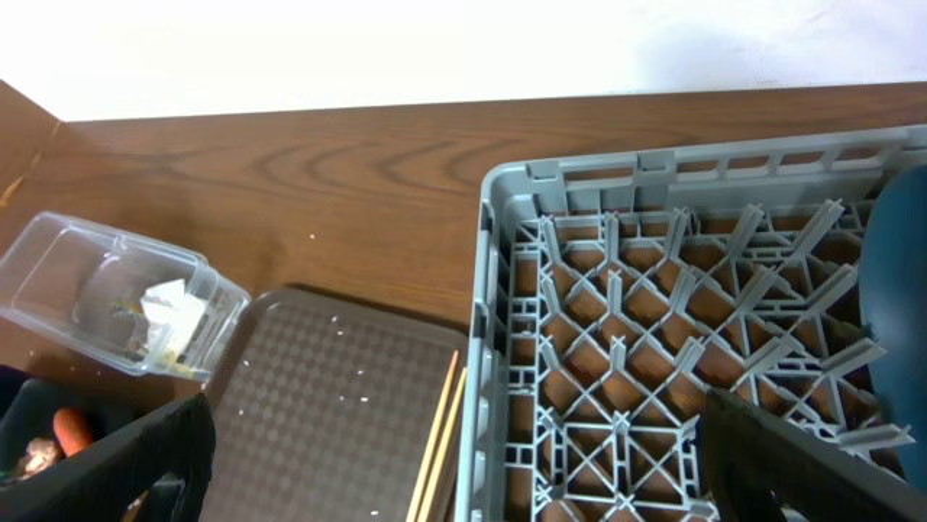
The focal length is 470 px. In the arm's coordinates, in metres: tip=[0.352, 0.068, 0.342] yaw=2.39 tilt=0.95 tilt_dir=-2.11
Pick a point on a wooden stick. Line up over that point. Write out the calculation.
Wooden stick: at (452, 369)
Spot straight below the gripper: (578, 489)
Offset right in the picture ≈ -0.110 m
Offset up in the picture ≈ 0.107 m
Picture right, in the arm's axes = (cos(yaw), sin(yaw)) = (cos(2.39), sin(2.39)) = (-0.731, 0.683)
Picture up, in the arm's axes = (-sin(yaw), cos(yaw)) = (-0.683, -0.731)
Move = offset right × picture right + offset up × picture up = -0.110 × (-0.731, 0.683) + 0.107 × (-0.683, -0.731) = (0.007, -0.153) m
New position = tip + move = (0.352, 0.068) + (0.007, -0.153) = (0.359, -0.085) m
Distance to move = √(0.007² + (-0.153)²) = 0.153 m
Lined up before the move (within 0.02 m)? 0.153 ≥ 0.02, so no
